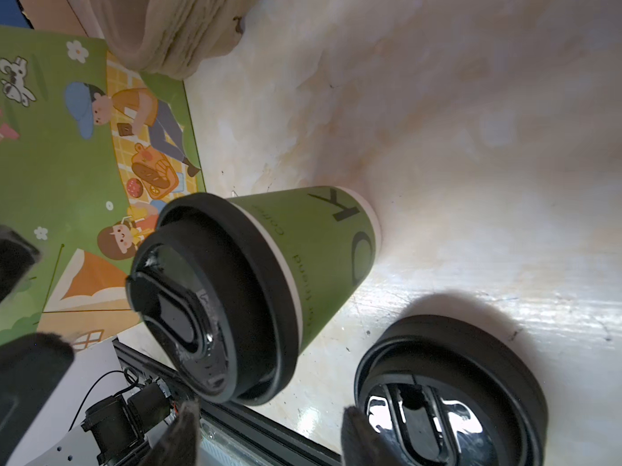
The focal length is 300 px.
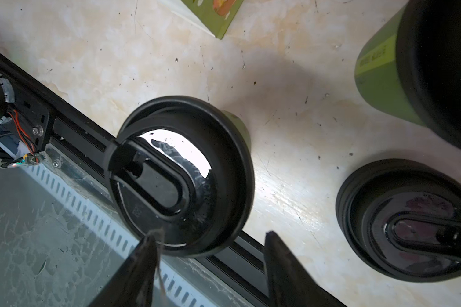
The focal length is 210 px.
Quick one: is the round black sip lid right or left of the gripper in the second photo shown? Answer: right
